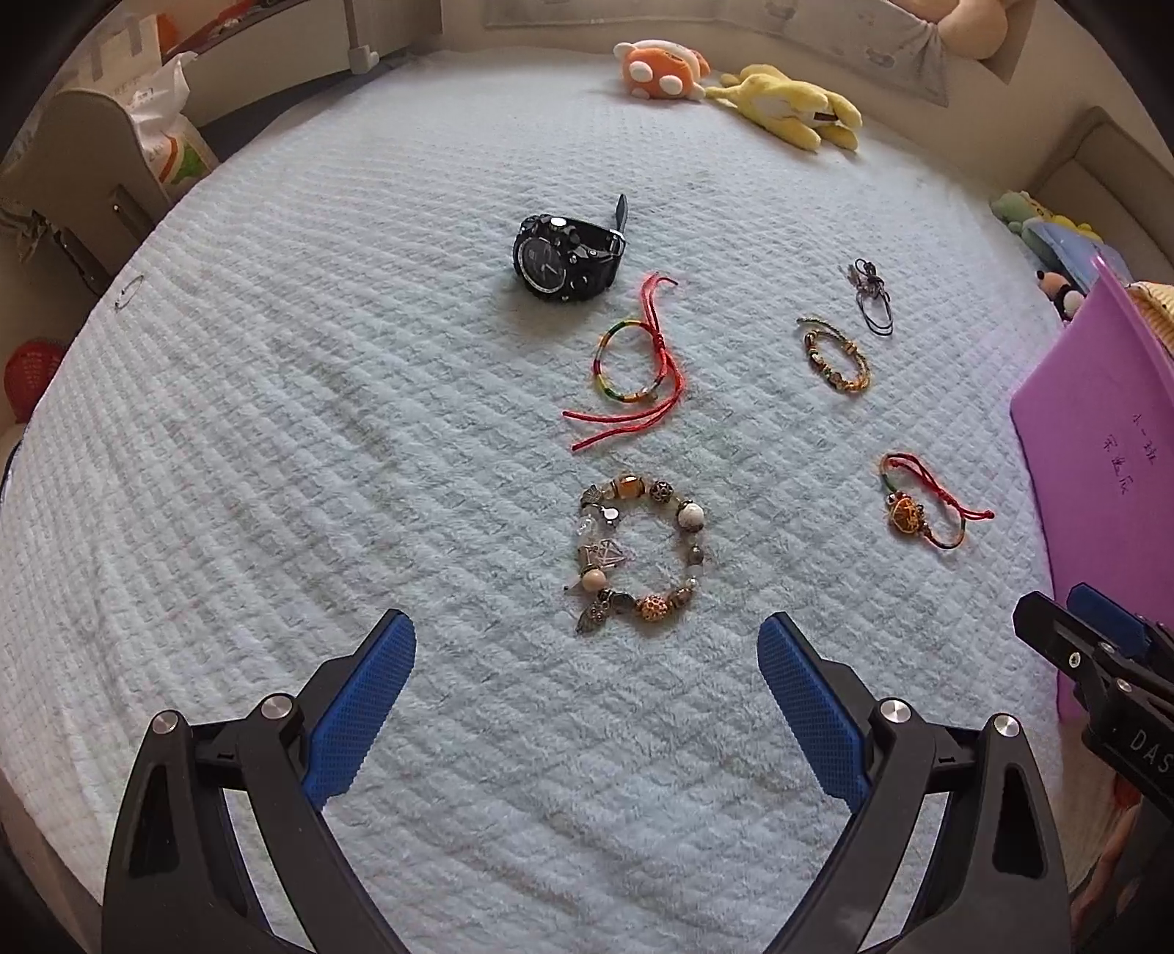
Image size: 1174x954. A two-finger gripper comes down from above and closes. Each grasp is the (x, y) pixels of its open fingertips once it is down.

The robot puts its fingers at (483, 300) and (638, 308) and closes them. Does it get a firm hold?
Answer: No

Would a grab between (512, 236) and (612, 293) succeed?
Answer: Yes

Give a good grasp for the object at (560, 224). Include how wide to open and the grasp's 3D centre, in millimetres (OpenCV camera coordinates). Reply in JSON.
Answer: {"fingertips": [[499, 250], [638, 258]], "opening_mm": 90, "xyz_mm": [-12, -153, 260]}

